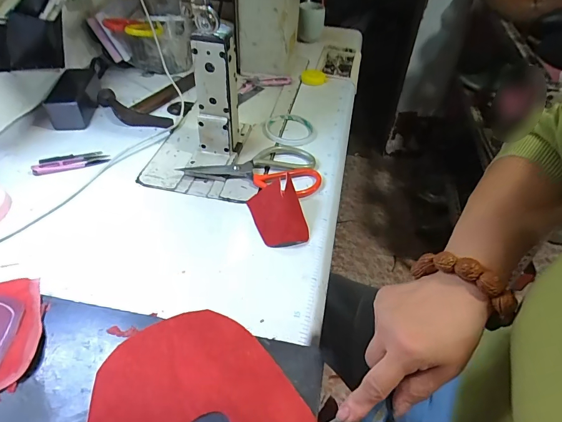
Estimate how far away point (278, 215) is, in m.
0.441
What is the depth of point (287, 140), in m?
0.618
